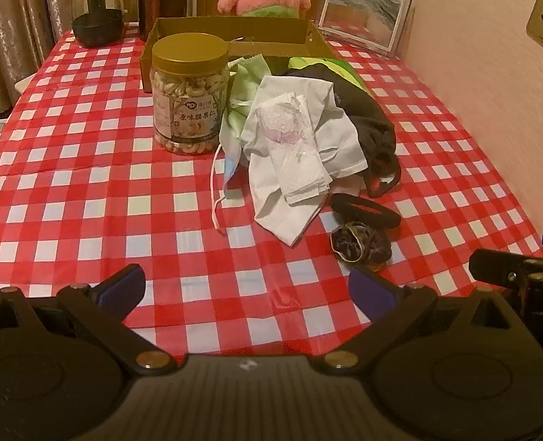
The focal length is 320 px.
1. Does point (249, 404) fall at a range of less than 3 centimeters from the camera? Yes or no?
no
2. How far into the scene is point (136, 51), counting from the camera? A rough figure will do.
roughly 57 centimeters
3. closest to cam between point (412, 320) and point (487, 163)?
point (412, 320)
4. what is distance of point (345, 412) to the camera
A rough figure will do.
roughly 5 centimeters
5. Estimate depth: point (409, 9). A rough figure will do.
roughly 58 centimeters
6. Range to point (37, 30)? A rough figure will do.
roughly 111 centimeters
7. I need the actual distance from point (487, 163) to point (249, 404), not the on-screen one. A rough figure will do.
roughly 60 centimeters
